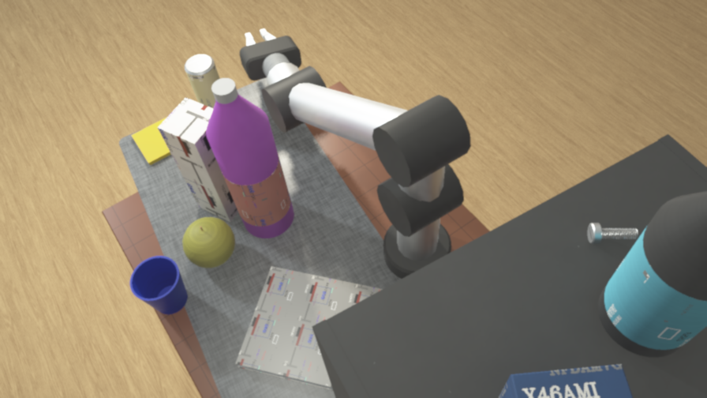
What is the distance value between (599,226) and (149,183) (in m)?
0.838

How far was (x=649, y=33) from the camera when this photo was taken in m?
2.451

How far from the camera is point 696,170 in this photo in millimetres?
453

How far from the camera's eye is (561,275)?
412mm

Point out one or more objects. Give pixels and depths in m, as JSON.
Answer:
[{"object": "bottle", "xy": [249, 162], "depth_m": 0.798}, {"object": "bolt", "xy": [609, 233], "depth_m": 0.416}, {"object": "box", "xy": [197, 157], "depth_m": 0.847}, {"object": "cup", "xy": [158, 283], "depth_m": 0.910}]

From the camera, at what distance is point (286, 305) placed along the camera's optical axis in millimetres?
880

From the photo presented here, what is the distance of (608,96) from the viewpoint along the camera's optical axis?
89.34 inches

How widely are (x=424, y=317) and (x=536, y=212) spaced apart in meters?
0.123

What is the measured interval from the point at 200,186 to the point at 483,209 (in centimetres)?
129.3

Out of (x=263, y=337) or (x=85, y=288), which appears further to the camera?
(x=85, y=288)

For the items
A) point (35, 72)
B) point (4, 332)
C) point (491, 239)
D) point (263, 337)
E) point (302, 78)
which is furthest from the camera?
point (35, 72)

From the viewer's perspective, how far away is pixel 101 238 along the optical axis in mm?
2054

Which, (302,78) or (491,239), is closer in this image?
(491,239)

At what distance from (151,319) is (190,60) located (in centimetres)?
111.5

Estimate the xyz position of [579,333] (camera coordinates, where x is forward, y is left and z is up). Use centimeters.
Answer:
(38.8, -15.2, -9.0)

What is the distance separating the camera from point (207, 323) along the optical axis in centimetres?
89.0

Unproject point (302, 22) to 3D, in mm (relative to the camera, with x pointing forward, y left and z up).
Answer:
(2636, 232, 805)

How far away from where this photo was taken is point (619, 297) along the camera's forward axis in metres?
0.358
